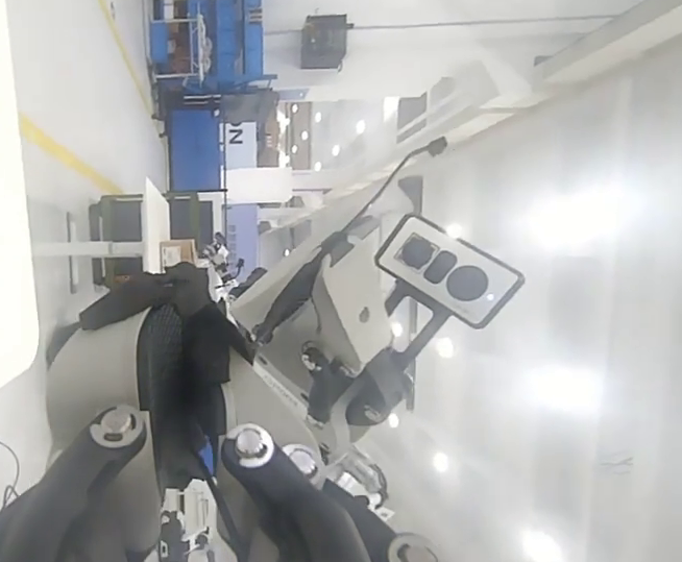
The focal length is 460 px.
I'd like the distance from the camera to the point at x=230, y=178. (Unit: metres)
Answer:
about 5.837 metres
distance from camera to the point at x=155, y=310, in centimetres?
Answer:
about 13.7 centimetres
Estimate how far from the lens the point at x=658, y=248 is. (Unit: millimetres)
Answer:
about 4776 millimetres
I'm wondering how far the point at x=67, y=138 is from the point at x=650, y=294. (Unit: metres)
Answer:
about 4.664 metres
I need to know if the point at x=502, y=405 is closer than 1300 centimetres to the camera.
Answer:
yes
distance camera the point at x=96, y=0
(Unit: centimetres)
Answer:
about 297.9 centimetres
